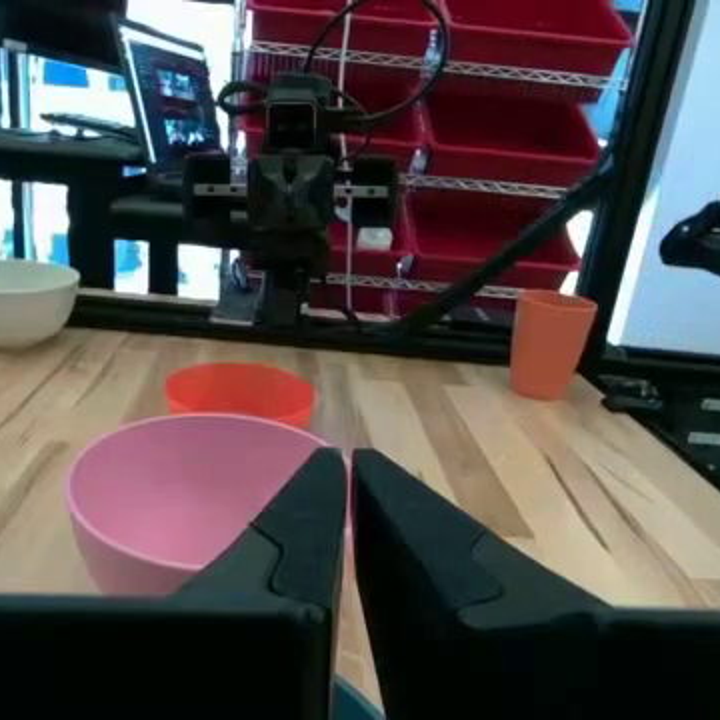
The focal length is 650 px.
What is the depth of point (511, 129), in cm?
227.3
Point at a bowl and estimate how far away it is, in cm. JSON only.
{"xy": [5, 299], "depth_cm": 65.2}
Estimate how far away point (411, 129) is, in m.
2.174
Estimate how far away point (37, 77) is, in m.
3.089
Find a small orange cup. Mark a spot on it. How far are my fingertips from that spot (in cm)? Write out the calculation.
Where the fingertips would meet: at (343, 480), depth ≈ 11.0 cm
Small orange cup: at (555, 317), depth ≈ 66.3 cm
Forward = object depth - fingertip depth = 66.3 - 11.0 = 55.3 cm
Right of the fingertips ≈ 26.8 cm
Down from the fingertips ≈ -7.0 cm
Distance = sqrt(forward^2 + right^2 + down^2) = sqrt(55.3^2 + 26.8^2 + (-7.0)^2) = 61.8 cm
